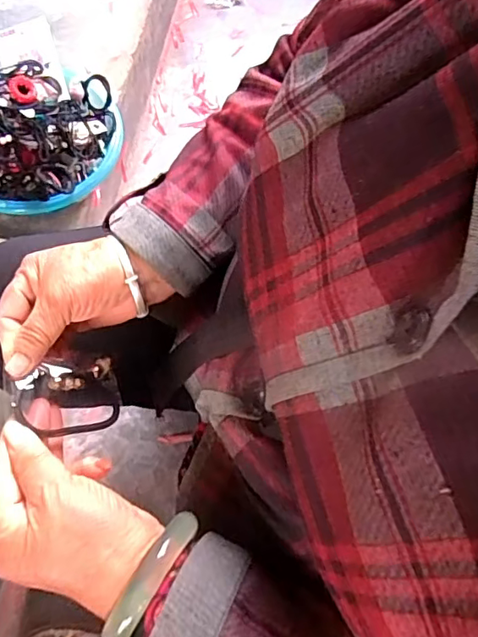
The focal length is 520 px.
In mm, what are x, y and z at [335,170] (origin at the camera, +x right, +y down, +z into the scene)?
(39, -64, 213)

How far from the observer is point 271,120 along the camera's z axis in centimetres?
24.8

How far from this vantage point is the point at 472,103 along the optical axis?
16.4cm

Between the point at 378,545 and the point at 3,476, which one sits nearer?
the point at 378,545

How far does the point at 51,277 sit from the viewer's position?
33.1 centimetres

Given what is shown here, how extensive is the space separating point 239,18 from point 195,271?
38.19 inches

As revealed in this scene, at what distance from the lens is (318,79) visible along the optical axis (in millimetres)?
218

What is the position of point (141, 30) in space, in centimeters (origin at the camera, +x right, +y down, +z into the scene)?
(-16.1, -48.1, 78.1)

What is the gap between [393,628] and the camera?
22.0cm

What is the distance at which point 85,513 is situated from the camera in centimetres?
29.2

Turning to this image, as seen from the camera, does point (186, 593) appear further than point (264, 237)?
Yes

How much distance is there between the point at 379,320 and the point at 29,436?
226mm

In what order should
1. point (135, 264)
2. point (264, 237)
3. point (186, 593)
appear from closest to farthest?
point (264, 237), point (186, 593), point (135, 264)

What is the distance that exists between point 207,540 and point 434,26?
274 millimetres

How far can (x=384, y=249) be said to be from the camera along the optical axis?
196 mm

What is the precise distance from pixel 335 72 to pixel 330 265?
82 mm

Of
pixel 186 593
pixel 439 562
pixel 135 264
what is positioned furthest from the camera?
pixel 135 264

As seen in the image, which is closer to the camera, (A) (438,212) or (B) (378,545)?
(A) (438,212)

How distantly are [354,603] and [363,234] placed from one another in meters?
0.144

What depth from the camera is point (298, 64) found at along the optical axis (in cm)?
23.2

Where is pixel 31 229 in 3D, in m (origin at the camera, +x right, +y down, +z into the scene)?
(-0.281, -0.126, 0.670)

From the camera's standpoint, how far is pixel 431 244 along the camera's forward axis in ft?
0.619

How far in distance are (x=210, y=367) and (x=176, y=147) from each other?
0.737 m
